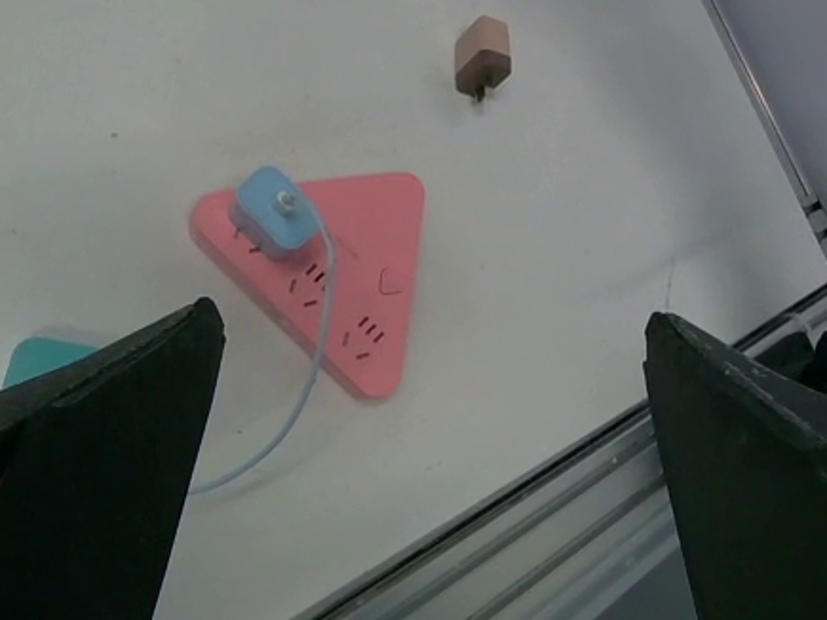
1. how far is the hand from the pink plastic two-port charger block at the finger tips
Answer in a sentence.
The gap from the gripper tips to the pink plastic two-port charger block is around 29.5 centimeters.
